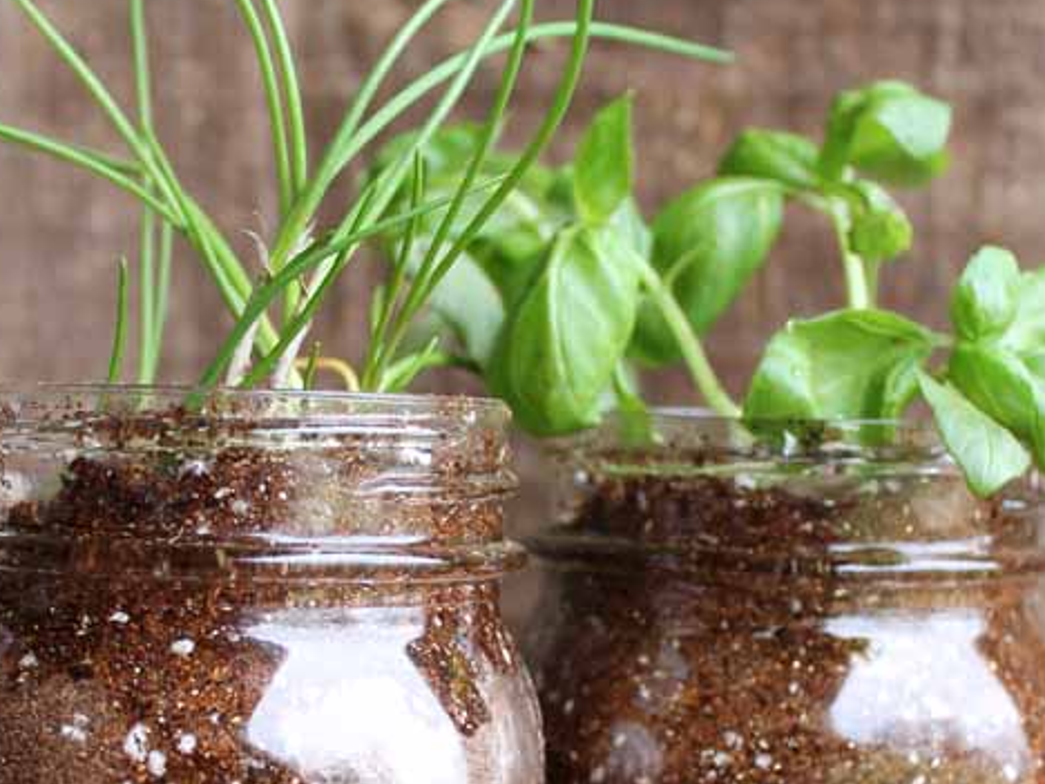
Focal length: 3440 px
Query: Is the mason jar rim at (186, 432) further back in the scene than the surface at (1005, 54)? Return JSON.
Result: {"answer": false}
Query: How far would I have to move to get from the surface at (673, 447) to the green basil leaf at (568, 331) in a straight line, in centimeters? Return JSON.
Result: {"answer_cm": 2.2}
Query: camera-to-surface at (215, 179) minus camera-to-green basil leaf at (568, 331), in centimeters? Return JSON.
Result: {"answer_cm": 9.8}
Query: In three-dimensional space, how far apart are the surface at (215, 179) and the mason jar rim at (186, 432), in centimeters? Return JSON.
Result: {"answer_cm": 14.3}
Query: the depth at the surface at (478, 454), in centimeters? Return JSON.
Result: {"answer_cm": 41.4}
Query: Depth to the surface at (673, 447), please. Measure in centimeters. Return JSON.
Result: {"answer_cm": 44.1}
